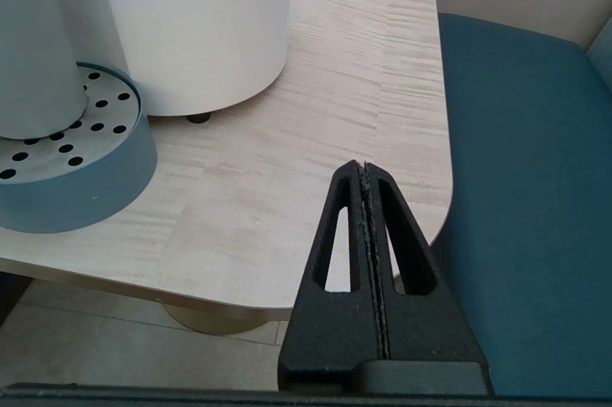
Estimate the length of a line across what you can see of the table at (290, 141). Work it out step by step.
True span ≈ 40.4 cm
Endpoints: (10, 271), (442, 71)
Span in pixels = √((442 - 10)² + (271 - 71)²) = 476 px
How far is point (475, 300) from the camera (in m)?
0.503
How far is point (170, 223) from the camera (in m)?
0.253
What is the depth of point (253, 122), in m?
0.323
